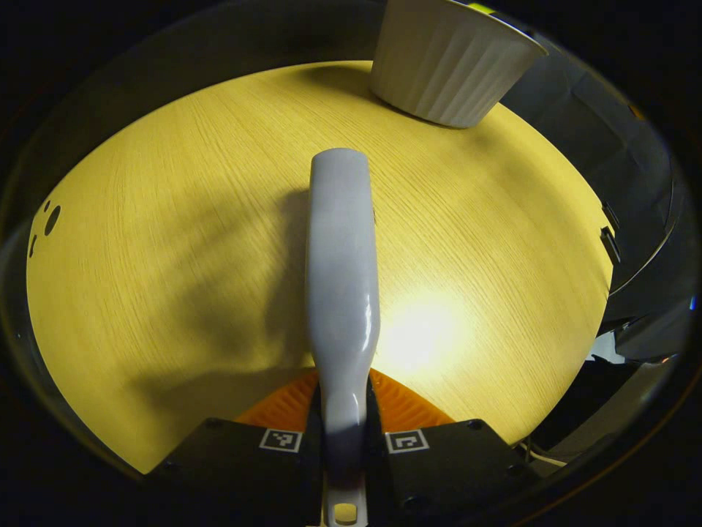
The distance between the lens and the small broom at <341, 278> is 4.3 inches.
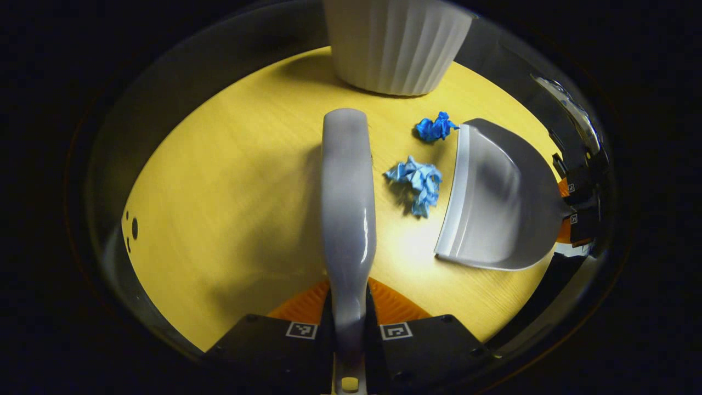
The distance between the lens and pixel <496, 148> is 7.6 inches.
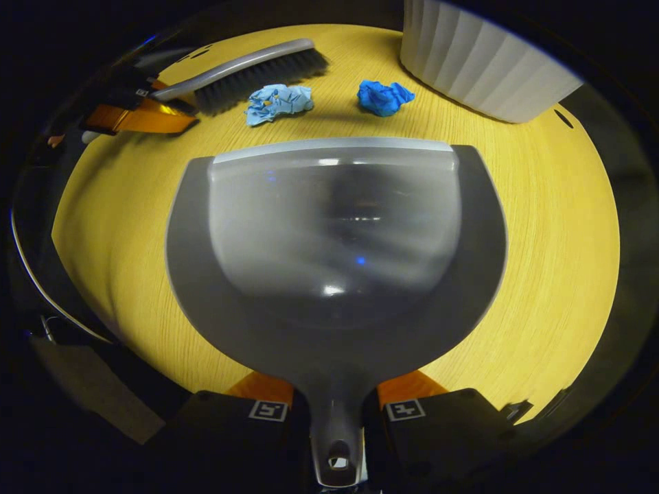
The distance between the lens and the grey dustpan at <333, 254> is 5.4 inches.
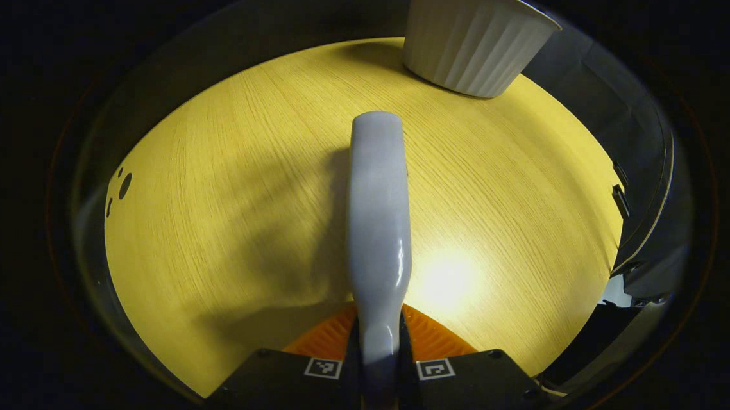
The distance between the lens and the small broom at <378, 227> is 4.3 inches.
